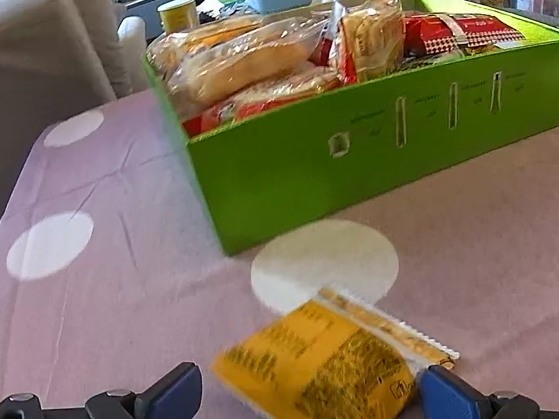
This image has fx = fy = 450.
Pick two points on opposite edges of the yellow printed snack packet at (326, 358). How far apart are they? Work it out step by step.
Physical size ≈ 5.6 cm
Opposite edges: (277, 320), (397, 414)
Apparent size = √((397 − 277)² + (414 − 320)²) = 152 px
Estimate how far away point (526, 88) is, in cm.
24.7
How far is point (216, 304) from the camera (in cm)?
21.0
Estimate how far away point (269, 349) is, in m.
0.156
